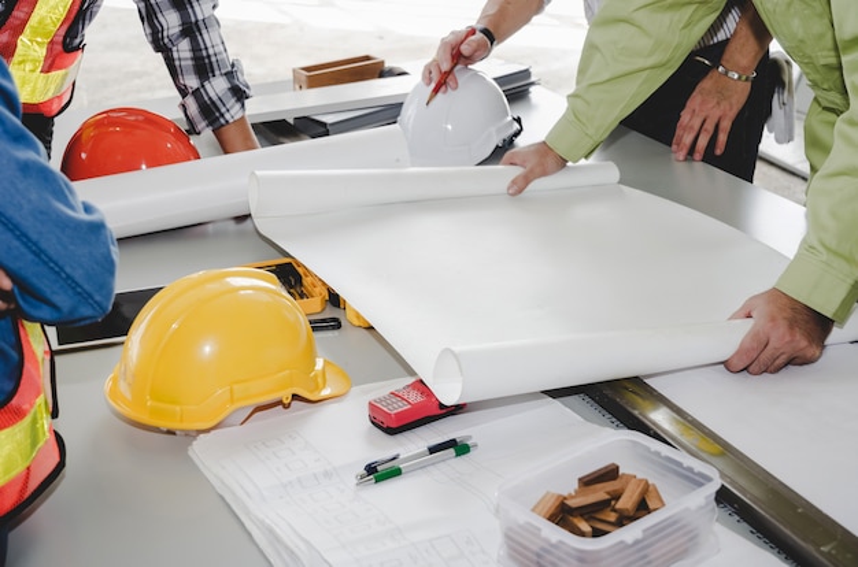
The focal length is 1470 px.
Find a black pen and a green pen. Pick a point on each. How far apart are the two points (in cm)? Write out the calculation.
Black pen: at (410, 456), depth ≈ 174.7 cm
Green pen: at (420, 463), depth ≈ 174.0 cm
Difference in the image plane ≈ 1.4 cm
Depth difference = 174.7 - 174.0 = 0.7 cm
Distance = √(difference in the image plane² + depth difference²) = √(1.4² + 0.7²) = 1.6 cm
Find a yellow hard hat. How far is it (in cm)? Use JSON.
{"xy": [217, 351], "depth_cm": 181.1}
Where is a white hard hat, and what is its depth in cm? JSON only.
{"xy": [458, 122], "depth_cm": 254.2}
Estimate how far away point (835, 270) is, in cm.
190.9
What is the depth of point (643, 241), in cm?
223.7
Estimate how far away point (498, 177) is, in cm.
240.4
